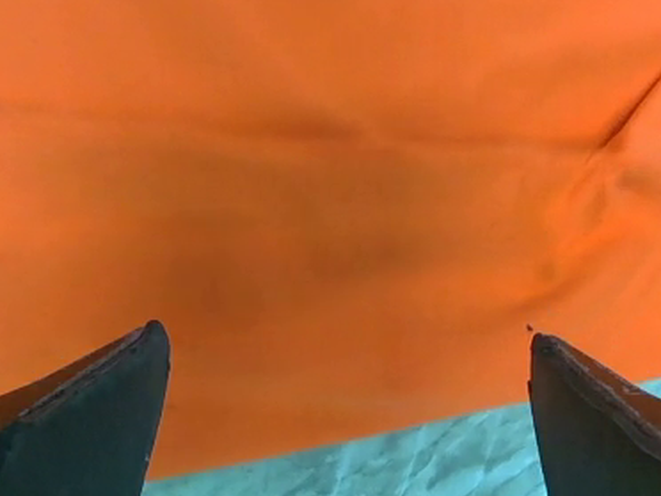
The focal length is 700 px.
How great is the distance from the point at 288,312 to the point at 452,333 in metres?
0.067

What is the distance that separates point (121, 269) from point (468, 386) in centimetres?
13.8

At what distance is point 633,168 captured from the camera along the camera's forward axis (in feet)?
0.951

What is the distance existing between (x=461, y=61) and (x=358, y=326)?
10.2cm

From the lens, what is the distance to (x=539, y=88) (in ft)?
0.869

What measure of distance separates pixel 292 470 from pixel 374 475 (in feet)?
0.110

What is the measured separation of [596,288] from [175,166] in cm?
18.2

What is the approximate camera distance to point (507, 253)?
26.8 cm

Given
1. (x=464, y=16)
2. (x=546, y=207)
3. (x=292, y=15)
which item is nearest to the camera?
(x=292, y=15)

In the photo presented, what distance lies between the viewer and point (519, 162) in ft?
0.871

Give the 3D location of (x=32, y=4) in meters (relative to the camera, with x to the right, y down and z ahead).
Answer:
(-0.080, -0.066, 0.193)

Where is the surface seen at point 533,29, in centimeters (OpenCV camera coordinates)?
(7.7, -8.3, 26.0)

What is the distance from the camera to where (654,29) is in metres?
0.285

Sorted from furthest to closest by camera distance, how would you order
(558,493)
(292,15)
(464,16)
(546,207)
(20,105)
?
(546,207) → (464,16) → (292,15) → (20,105) → (558,493)

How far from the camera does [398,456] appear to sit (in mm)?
262

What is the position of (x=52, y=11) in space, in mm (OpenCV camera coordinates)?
(-76, -64, 195)

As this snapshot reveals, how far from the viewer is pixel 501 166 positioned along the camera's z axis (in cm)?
26.2

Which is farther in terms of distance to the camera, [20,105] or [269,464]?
[269,464]

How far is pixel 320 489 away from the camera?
0.250 meters

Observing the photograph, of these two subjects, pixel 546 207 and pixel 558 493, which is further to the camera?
pixel 546 207

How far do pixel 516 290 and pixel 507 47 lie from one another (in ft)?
0.306

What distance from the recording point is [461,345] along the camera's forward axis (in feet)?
0.870

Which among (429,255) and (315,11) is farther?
(429,255)
